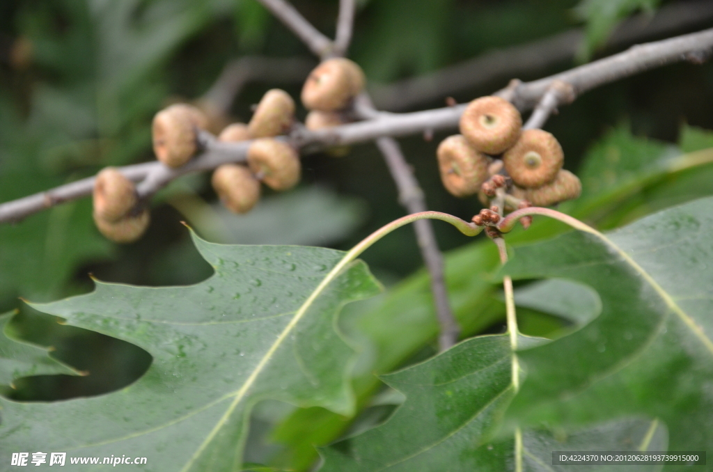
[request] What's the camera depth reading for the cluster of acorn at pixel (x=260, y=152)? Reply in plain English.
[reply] Seen from the camera, the cluster of acorn at pixel (x=260, y=152) lies at a depth of 6 inches.
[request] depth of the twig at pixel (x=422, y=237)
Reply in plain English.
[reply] The twig at pixel (x=422, y=237) appears at a camera distance of 6 inches.
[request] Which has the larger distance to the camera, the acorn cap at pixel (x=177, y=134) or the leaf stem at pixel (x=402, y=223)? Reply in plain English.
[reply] Given the acorn cap at pixel (x=177, y=134) and the leaf stem at pixel (x=402, y=223), the farther one from the lens is the acorn cap.
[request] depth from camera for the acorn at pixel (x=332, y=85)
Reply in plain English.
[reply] The acorn at pixel (x=332, y=85) lies at roughly 6 inches from the camera.
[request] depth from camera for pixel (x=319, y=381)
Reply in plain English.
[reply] From the viewpoint of this photo, pixel (x=319, y=381) is 5 inches away.
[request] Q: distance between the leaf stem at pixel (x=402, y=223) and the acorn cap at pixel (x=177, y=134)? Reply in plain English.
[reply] The Euclidean distance from the leaf stem at pixel (x=402, y=223) to the acorn cap at pixel (x=177, y=134) measures 2 inches.
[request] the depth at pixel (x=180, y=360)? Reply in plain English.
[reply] Pixel (x=180, y=360) sits 5 inches from the camera.
